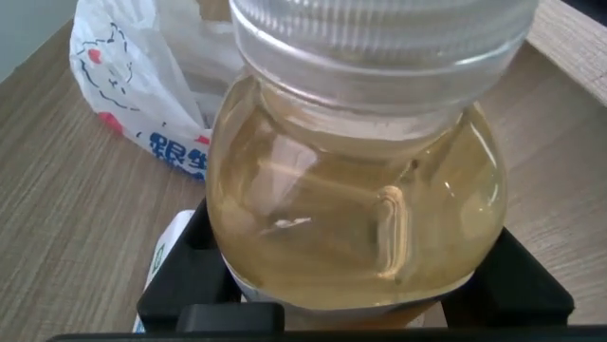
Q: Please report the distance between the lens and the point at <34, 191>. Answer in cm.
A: 21.1
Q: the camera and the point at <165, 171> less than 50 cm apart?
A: Yes.
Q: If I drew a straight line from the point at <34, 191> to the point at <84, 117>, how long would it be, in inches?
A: 3.3
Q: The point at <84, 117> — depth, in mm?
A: 267
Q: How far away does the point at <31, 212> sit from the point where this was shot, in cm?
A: 20.2
